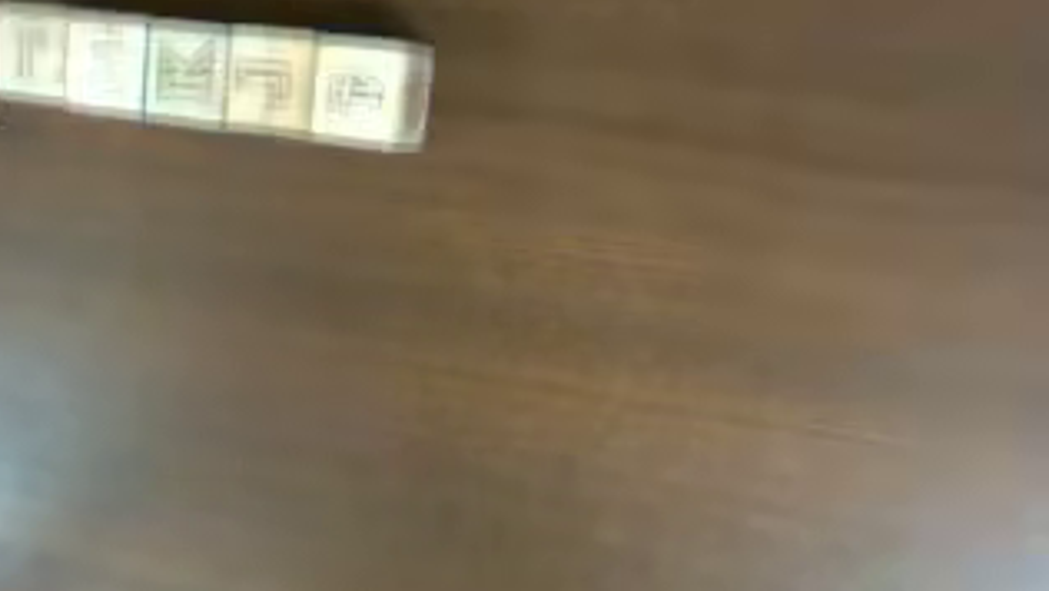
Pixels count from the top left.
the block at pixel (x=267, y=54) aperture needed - 28 millimeters
